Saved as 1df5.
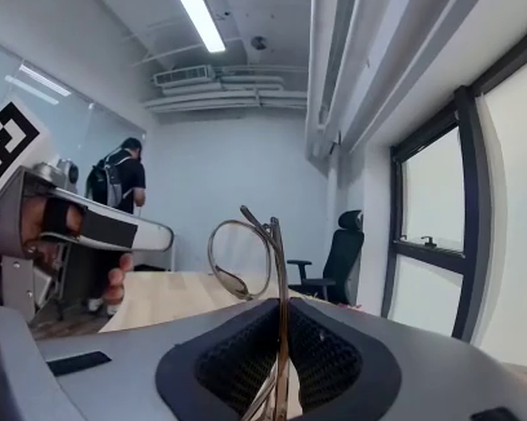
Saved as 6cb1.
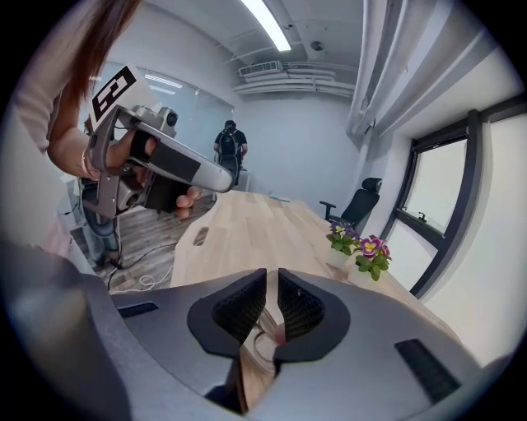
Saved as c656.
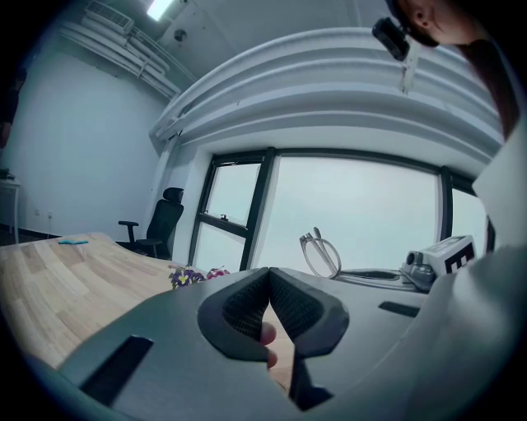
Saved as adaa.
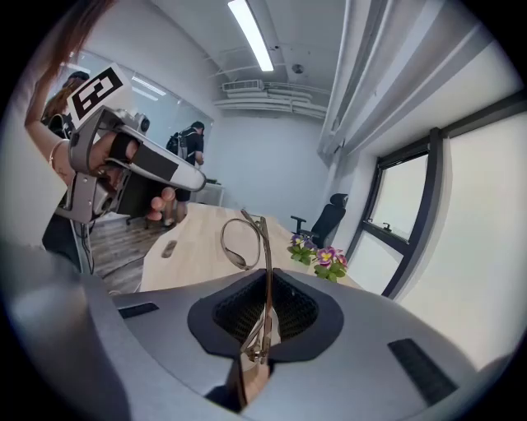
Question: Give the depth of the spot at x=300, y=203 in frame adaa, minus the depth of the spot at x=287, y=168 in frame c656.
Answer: 5 feet

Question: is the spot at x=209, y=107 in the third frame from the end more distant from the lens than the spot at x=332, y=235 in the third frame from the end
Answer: Yep

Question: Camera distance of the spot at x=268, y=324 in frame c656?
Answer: 1 foot

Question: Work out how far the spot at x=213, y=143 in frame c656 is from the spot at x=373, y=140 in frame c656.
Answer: 5 feet

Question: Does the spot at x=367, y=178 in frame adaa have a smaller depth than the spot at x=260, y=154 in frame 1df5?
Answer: Yep

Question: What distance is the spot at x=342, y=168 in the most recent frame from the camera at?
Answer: 6 feet

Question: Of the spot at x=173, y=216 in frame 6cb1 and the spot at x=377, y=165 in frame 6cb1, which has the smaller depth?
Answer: The spot at x=377, y=165 in frame 6cb1

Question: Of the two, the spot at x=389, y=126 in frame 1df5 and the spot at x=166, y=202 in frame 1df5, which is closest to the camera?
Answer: The spot at x=389, y=126 in frame 1df5

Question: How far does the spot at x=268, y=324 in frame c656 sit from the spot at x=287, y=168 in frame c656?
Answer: 4 feet

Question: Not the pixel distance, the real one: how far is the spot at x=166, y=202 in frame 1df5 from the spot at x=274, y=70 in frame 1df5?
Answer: 8 feet

